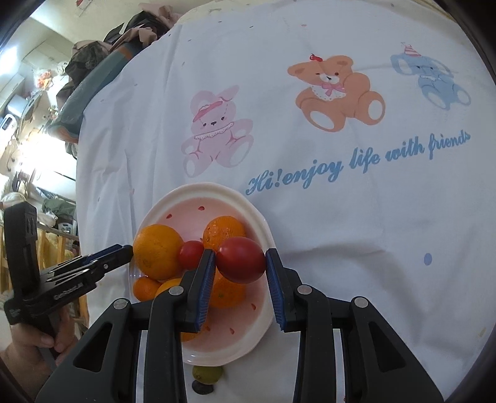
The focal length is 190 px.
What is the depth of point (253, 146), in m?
0.206
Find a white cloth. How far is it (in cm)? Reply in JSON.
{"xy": [402, 232], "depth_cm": 11.2}
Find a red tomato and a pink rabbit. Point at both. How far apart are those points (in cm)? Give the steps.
Red tomato: at (240, 259), depth ≈ 11.2 cm
Pink rabbit: at (217, 140), depth ≈ 23.7 cm
Offset in the image plane ≈ 12.1 cm
Depth offset = 23.7 - 11.2 = 12.5 cm
Total distance = √(offset in the image plane² + depth offset²) = √(12.1² + 12.5²) = 17.4 cm
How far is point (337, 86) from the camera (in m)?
0.171
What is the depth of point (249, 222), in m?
0.171
